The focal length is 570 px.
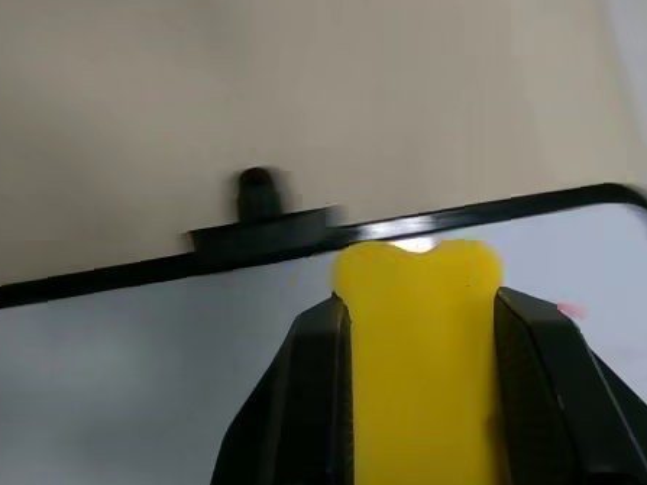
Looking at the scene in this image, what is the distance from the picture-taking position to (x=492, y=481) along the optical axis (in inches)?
3.08

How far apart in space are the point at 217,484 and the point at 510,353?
0.046m

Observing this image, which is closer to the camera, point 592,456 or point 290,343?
point 592,456

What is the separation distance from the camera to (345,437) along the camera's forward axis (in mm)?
67

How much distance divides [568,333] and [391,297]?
0.030 m

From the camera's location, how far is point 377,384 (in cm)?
8.9

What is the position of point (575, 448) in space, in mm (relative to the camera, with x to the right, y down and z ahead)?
(27, 22, 59)

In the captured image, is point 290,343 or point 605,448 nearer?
point 605,448

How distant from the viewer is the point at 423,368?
0.296 ft

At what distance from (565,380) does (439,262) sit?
0.115 ft

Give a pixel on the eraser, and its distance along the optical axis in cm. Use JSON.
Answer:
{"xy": [419, 408], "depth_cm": 8.6}

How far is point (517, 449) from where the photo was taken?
3.01 inches

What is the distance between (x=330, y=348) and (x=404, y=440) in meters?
0.018

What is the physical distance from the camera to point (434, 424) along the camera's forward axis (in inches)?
3.32

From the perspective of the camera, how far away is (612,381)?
0.230 ft

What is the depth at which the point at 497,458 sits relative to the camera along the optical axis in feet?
0.263

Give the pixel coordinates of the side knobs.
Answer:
(256, 186)

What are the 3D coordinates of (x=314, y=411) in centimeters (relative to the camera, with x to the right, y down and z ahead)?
(-0.1, 2.0, 6.8)
